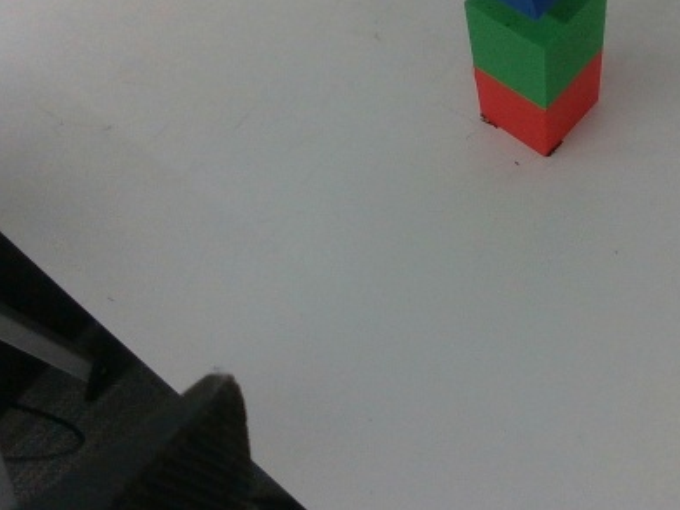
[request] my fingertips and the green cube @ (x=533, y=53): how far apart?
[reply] 0.286 m
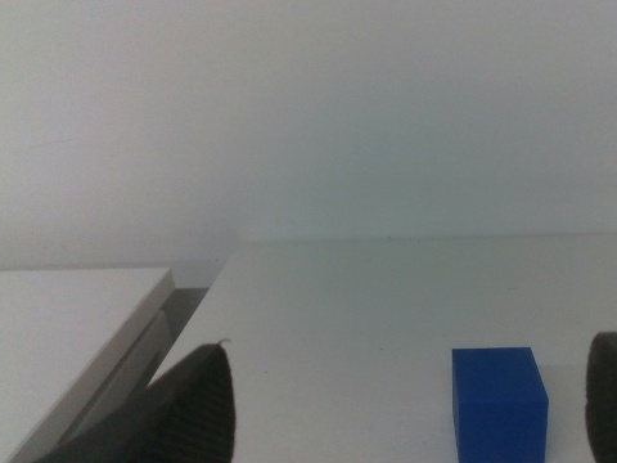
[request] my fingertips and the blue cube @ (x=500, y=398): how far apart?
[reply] 0.215 m
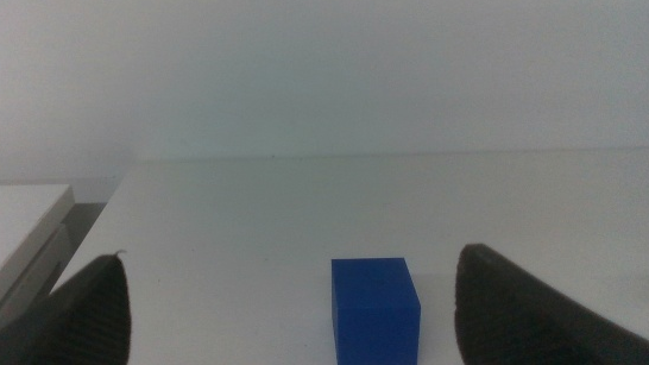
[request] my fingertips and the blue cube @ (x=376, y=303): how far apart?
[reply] 0.215 m
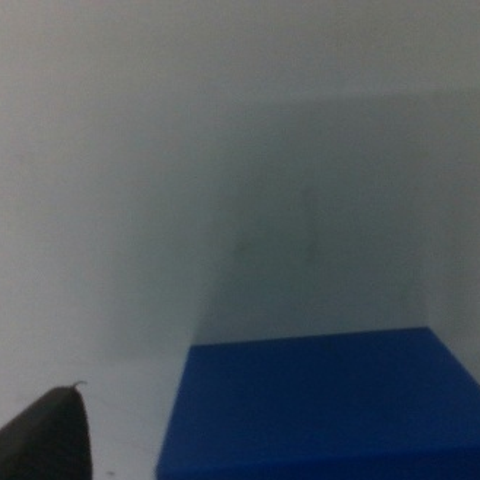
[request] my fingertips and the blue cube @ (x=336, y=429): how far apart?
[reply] 0.018 m
